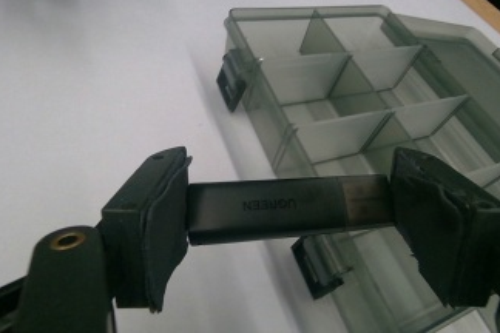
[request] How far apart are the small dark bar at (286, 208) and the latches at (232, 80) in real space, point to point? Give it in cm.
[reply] Approximately 13.1 cm
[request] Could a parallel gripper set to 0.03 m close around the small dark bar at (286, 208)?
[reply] Yes
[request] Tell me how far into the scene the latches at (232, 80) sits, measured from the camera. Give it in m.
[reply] Approximately 0.200 m
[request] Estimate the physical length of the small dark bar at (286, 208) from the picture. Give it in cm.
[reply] Approximately 5.2 cm
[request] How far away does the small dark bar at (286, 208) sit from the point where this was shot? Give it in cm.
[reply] Approximately 8.3 cm
